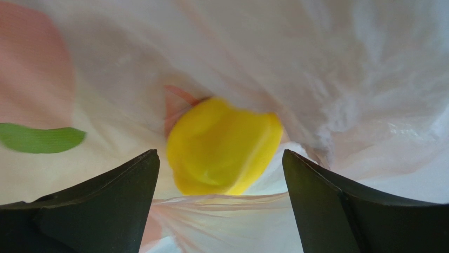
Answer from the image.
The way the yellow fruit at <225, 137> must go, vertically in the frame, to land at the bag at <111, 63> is up.
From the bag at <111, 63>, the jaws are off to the right as seen in the photo.
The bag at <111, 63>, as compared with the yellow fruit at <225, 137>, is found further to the left in the image.
